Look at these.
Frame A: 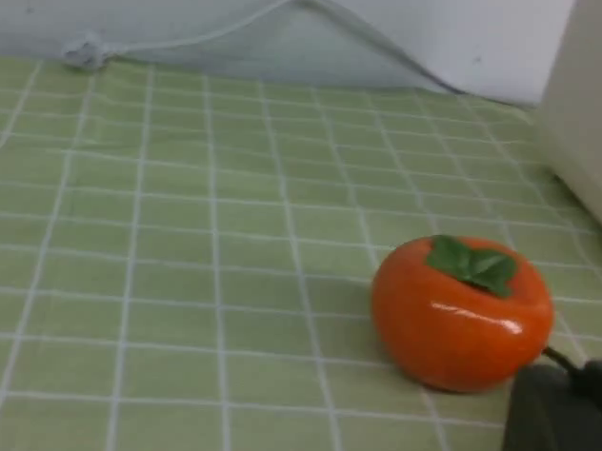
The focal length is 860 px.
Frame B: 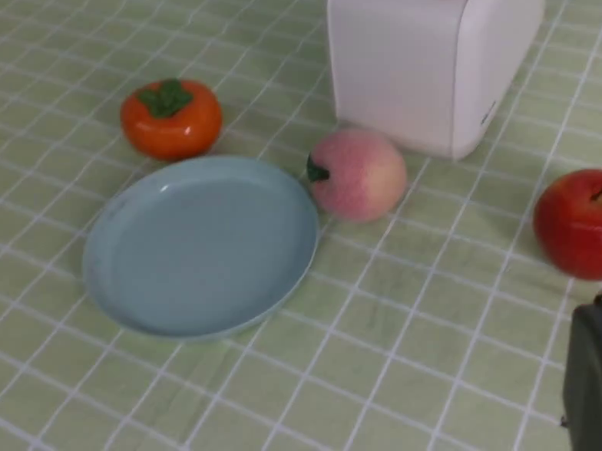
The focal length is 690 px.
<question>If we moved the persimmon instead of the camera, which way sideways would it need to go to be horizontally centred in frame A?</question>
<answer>Left.</answer>
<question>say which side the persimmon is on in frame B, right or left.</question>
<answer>Left.</answer>
